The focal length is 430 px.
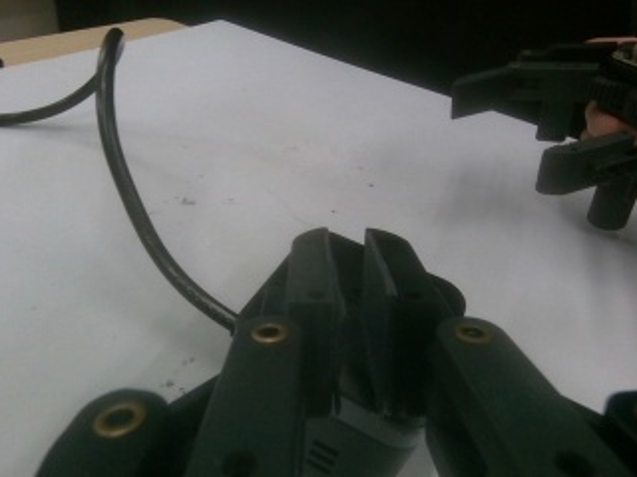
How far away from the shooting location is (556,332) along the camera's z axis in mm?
227

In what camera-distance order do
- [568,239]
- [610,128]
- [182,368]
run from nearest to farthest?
[182,368] → [610,128] → [568,239]

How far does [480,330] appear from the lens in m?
0.070

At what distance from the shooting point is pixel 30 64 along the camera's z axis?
1.141 ft

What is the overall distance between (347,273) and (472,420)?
0.082m

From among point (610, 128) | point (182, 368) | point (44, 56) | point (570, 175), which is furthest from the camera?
point (44, 56)

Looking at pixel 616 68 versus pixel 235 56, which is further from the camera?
pixel 235 56

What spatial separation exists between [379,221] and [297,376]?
0.219 m

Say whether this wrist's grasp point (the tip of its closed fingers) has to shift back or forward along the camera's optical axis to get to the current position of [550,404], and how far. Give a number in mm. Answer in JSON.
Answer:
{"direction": "back", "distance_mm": 60}

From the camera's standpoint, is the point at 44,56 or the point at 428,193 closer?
the point at 428,193

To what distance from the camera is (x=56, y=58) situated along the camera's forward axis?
0.366 meters

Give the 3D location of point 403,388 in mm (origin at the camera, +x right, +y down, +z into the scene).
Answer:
(15, 27, 77)

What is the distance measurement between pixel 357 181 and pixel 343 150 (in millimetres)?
44

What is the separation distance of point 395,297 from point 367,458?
67 mm

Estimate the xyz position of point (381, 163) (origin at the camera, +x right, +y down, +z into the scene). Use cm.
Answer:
(4.7, -5.7, 33.0)

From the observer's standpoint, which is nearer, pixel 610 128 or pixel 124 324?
pixel 124 324

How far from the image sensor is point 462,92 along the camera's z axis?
0.872 ft

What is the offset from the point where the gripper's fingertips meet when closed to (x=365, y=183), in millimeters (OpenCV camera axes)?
(26, -46, 189)

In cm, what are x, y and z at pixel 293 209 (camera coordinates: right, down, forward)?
(-1.5, -1.8, 26.3)

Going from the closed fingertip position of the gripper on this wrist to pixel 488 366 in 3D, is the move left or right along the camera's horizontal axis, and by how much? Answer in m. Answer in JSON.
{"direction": "right", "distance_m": 0.018}

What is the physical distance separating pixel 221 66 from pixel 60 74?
14.3cm

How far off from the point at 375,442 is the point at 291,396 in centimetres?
7.0

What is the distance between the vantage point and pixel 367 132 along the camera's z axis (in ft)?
1.208

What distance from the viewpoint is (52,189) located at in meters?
0.233

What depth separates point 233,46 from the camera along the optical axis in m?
0.471

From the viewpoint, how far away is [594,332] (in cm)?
23.3

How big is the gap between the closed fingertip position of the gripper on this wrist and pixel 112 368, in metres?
0.106
